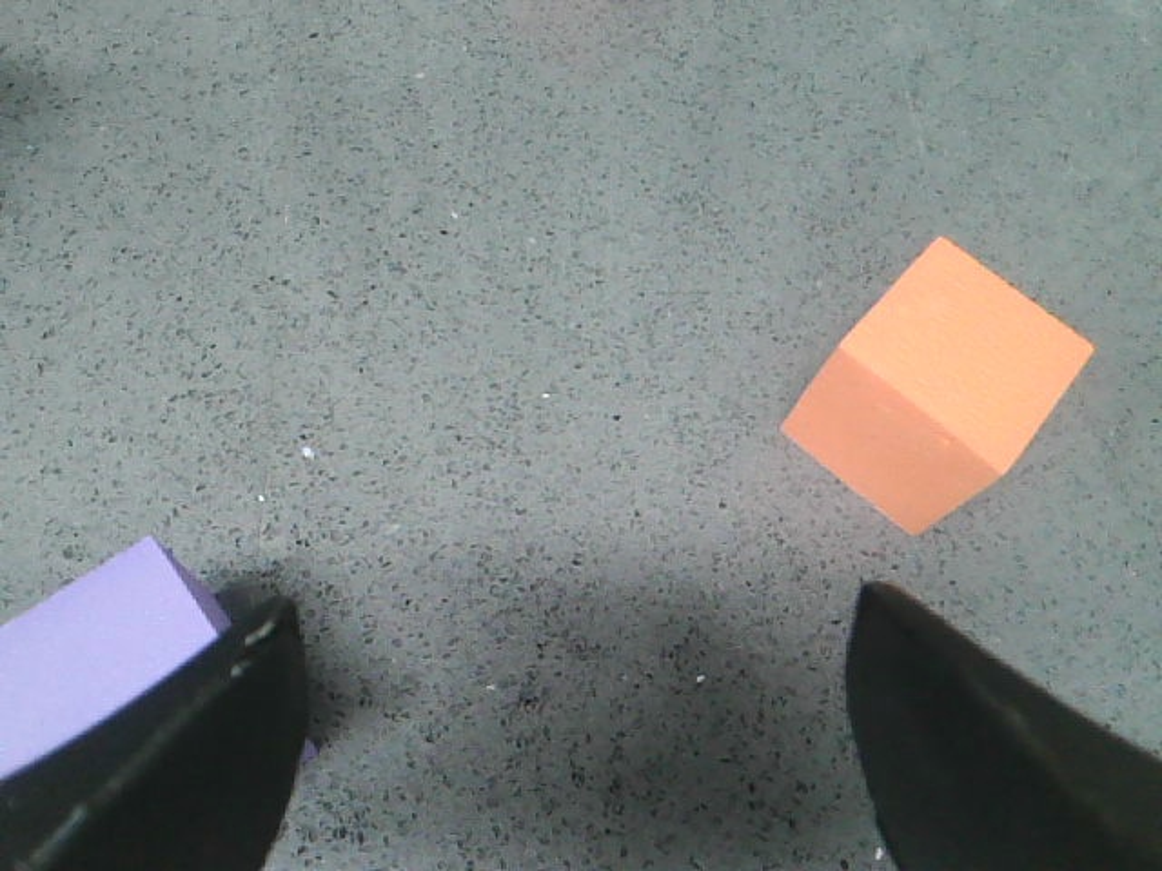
In the real world, the longest dimension of the orange cube at [934, 394] is about 8.3 cm.
A gripper closing on the orange cube at [934, 394] needs an opening of about 5.9 cm.
